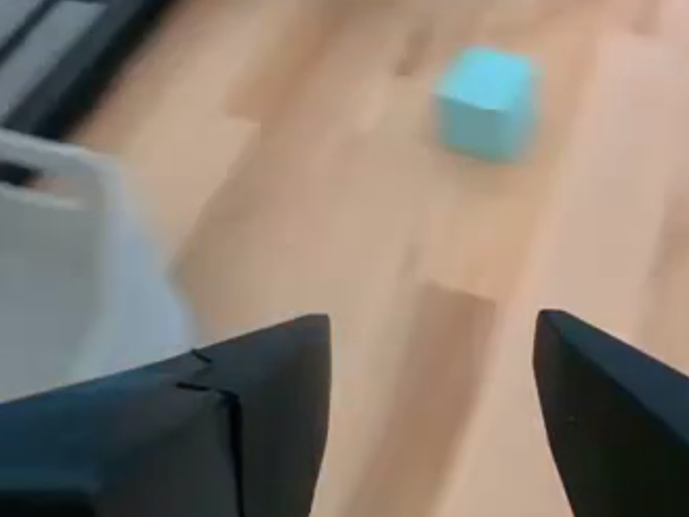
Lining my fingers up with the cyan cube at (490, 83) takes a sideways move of 36 millimeters right.
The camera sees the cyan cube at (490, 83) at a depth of 260 millimeters.
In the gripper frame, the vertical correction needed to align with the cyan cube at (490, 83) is 18 millimeters up.
